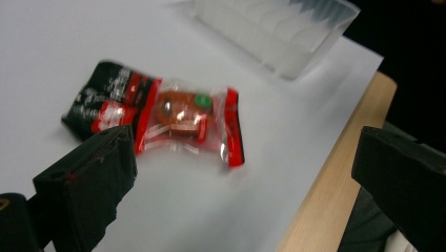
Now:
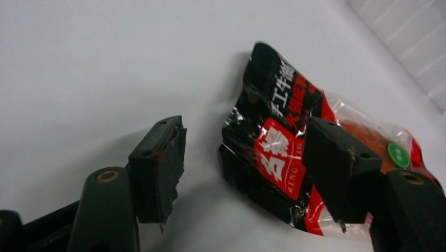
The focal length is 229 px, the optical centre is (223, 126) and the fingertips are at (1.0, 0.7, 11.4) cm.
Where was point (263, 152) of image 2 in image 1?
[103, 122]
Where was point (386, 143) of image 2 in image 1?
[194, 97]
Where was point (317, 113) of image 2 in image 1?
[145, 94]
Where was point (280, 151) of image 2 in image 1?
[116, 118]
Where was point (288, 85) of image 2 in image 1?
[124, 81]
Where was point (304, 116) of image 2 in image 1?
[138, 95]
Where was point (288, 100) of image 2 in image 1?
[125, 88]
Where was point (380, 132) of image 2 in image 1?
[194, 93]
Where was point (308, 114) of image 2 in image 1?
[142, 94]
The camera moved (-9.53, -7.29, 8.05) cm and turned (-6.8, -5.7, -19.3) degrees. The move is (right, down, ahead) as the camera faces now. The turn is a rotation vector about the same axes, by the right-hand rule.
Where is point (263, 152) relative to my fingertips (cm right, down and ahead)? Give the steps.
Same point in image 1: (103, 122)
Lens distortion: small
Without the rotation = (103, 122) rotated by (6.8, 5.7, 19.3) degrees = (141, 61)
Disparity in x = 141 - 263 = -122 px
Pixels from centre = 141 - 223 = -82 px
Depth = (focal length * move right - pixels from centre * move ahead) / disparity = (229 * (-9.53) - (-82) * 8.05) / (-122) = (-2182.37 - (-660.1)) / (-122) = -1522.27 / (-122) = 12.5 cm
Right of the camera = (x - centre x) * depth / focal length = (263 - 223) * 12.5 / 229 = 2.2 cm
Down from the camera = (y - centre y) * depth / focal length = (152 - 126) * 12.5 / 229 = 1.4 cm
Offset = (right, down, depth) - fingertips = (2.2, 1.4, 12.5) - (1.0, 0.7, 11.4) = (1.2, 0.7, 1.1) cm
Between the fingers? maybe
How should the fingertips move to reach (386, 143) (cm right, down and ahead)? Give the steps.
Same point in image 1: (194, 97)
Lens distortion: small
Without the rotation = (194, 97) rotated by (6.8, 5.7, 19.3) degrees = (232, 65)
Disparity in x = 232 - 386 = -154 px
Pixels from centre = 232 - 223 = 9 px
Depth = (focal length * move right - pixels from centre * move ahead) / disparity = (229 * (-9.53) - 9 * 8.05) / (-154) = (-2182.37 - 72.45) / (-154) = -2254.82 / (-154) = 14.6 cm
Right of the camera = (x - centre x) * depth / focal length = (386 - 223) * 14.6 / 229 = 10.4 cm
Down from the camera = (y - centre y) * depth / focal length = (143 - 126) * 14.6 / 229 = 1.1 cm
Offset = (right, down, depth) - fingertips = (10.4, 1.1, 14.6) - (1.0, 0.7, 11.4) = (9.4, 0.4, 3.2) cm
Between the fingers? no
